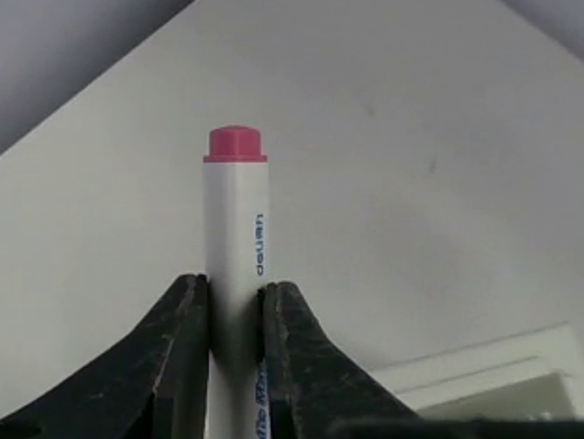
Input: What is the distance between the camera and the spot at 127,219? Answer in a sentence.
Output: The spot at 127,219 has a depth from the camera of 15.7 inches.
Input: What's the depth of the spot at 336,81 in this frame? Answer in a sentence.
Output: Seen from the camera, the spot at 336,81 lies at a depth of 17.9 inches.
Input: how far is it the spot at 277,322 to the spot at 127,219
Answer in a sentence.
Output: The distance separating the spot at 277,322 and the spot at 127,219 is roughly 11.6 inches.
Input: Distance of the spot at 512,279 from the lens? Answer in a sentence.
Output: The spot at 512,279 appears at a camera distance of 16.4 inches.
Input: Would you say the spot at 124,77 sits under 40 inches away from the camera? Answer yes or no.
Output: Yes
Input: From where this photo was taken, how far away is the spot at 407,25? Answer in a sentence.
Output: The distance between the lens and the spot at 407,25 is 18.9 inches.
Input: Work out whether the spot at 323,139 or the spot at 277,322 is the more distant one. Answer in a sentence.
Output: Between the spot at 323,139 and the spot at 277,322, the greater distance from the camera belongs to the spot at 323,139.
